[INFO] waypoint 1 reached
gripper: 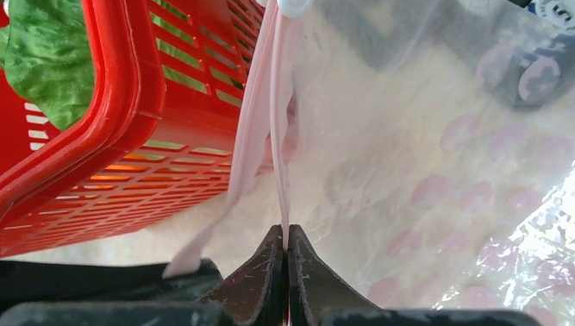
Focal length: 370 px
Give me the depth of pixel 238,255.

15.3 inches

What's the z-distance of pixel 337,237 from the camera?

13.3 inches

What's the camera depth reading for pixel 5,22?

16.7 inches

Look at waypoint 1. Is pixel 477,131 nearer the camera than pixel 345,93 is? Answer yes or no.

yes

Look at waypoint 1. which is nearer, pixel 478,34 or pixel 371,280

pixel 478,34

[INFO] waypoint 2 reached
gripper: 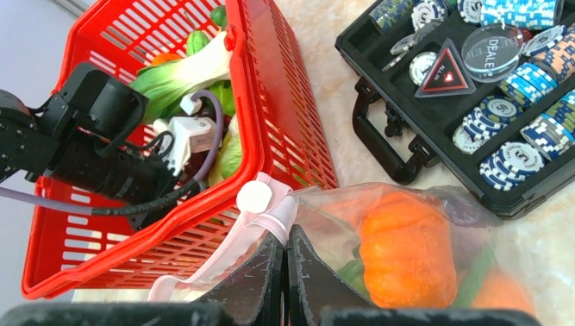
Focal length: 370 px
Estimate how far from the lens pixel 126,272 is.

14.1 inches

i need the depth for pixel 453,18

17.2 inches

